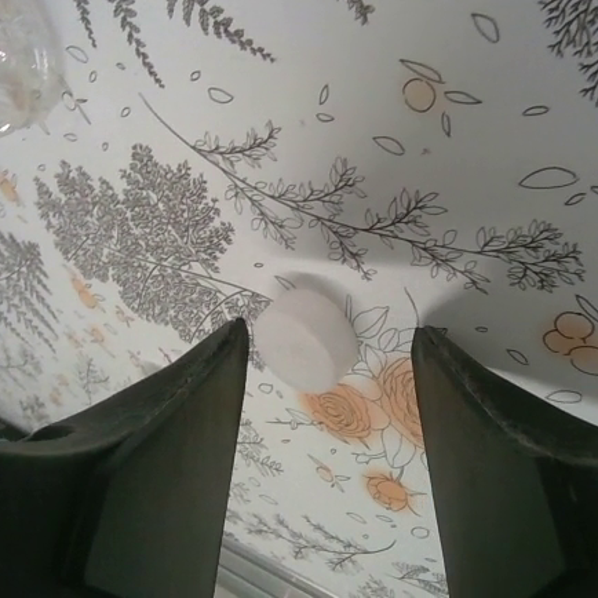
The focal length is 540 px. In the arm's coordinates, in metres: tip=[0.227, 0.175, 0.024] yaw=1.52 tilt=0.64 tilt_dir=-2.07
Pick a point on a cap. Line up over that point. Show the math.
Cap: at (303, 334)
Where the gripper would land: (356, 308)
Offset right in the image ~ -0.013 m
Offset up in the image ~ -0.010 m
Image right, in the arm's axes = (cos(yaw), sin(yaw)) = (cos(1.52), sin(1.52)) = (0.051, 0.999)
Image up, in the arm's axes = (-sin(yaw), cos(yaw)) = (-0.999, 0.051)
Move = offset right * image right + offset up * image up = -0.013 * (0.051, 0.999) + (-0.010) * (-0.999, 0.051) = (0.009, -0.013) m
New position = tip + move = (0.227, 0.175) + (0.009, -0.013) = (0.236, 0.162) m
Length of the move = sqrt(0.009**2 + (-0.013)**2) = 0.016 m
Lined up before moving (within 0.02 m)? 0.016 < 0.02, so yes
